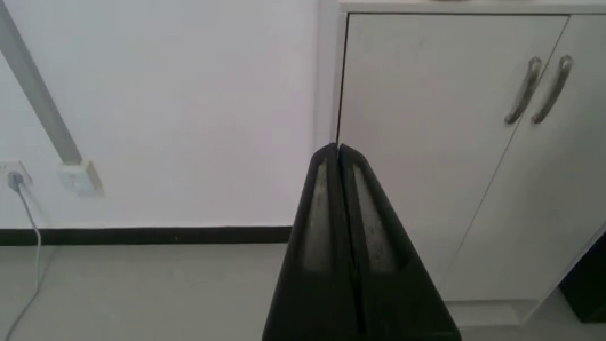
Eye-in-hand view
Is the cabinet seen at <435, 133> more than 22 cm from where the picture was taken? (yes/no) yes
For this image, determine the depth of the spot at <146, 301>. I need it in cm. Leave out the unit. 78.6
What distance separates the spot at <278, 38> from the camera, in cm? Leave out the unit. 58.9
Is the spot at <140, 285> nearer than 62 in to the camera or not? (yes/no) yes
